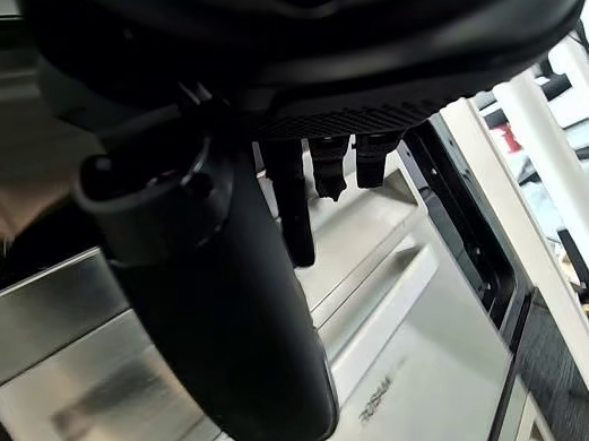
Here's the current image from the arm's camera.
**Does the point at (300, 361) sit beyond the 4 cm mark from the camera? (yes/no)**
Yes.

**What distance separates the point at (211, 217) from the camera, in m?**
0.064 m.

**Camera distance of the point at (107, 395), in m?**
0.129 m.

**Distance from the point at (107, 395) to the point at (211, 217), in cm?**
11.0 cm.

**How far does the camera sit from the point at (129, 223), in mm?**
61 mm.

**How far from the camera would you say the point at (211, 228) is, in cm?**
6.5 cm.

